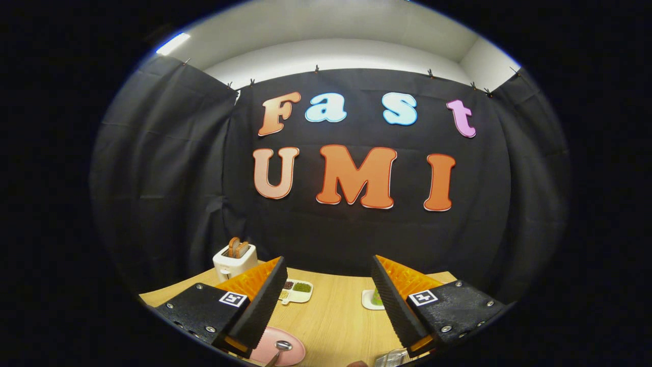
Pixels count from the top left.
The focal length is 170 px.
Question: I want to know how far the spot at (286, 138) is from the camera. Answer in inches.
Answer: 34.6 inches

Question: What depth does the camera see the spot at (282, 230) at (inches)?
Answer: 34.7 inches

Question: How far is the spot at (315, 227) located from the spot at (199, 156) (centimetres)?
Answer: 87.8 centimetres

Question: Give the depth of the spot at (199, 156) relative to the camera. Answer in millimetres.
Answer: 797 millimetres

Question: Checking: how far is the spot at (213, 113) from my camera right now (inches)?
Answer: 33.2 inches

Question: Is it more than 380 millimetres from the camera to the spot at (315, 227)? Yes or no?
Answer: yes

